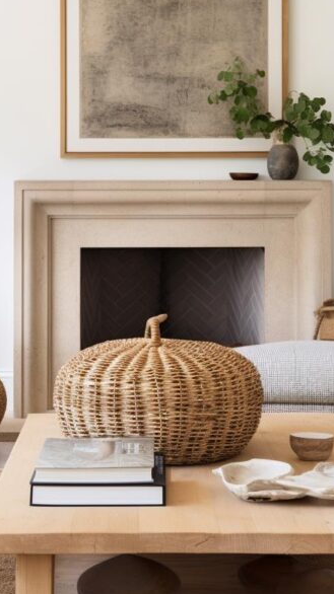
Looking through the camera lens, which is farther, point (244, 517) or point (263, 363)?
point (263, 363)

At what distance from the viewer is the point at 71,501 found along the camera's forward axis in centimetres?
184

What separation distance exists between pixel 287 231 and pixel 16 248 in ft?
4.13

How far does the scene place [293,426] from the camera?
2569 mm

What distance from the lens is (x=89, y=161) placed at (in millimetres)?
4656

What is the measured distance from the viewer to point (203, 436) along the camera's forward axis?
6.84 ft

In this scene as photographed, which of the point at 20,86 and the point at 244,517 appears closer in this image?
the point at 244,517

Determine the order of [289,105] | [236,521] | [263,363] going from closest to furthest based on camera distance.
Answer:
[236,521]
[263,363]
[289,105]

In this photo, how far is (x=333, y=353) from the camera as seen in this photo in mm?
3675

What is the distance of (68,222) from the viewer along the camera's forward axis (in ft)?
15.2

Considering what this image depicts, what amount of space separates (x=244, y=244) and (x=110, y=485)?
294cm

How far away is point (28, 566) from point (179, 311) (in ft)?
11.1

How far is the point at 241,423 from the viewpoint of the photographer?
2119 millimetres

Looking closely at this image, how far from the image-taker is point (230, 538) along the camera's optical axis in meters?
1.70

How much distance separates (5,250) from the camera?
15.3 ft

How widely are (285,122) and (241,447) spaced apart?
2.56 m

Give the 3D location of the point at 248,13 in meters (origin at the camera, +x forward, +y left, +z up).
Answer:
(4.61, -0.38, 1.31)

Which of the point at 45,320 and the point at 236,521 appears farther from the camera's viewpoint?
the point at 45,320

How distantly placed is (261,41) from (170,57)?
0.43 metres

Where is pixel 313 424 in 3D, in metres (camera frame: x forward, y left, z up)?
(2.60, -0.37, -0.32)

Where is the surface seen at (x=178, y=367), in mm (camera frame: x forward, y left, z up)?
(2055, -22, -143)

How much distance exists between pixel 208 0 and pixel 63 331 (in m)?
1.68

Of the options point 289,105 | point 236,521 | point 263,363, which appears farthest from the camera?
point 289,105
